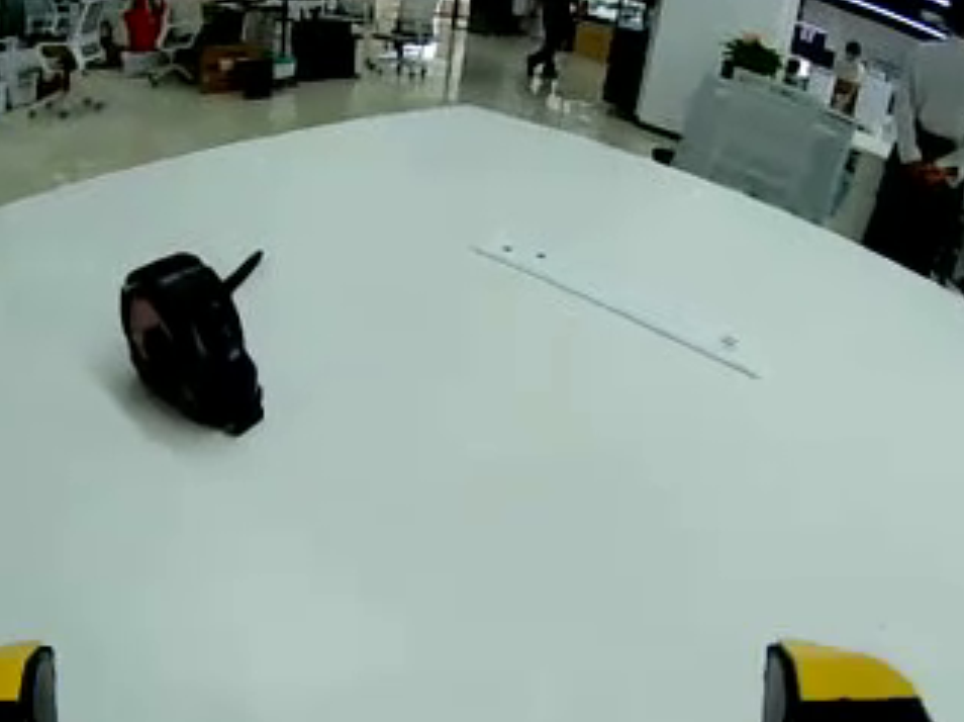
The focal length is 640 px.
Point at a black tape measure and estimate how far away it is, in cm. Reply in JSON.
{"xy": [177, 307], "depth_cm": 33.5}
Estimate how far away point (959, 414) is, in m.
0.461
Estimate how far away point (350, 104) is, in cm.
415.2
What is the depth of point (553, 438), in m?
0.386
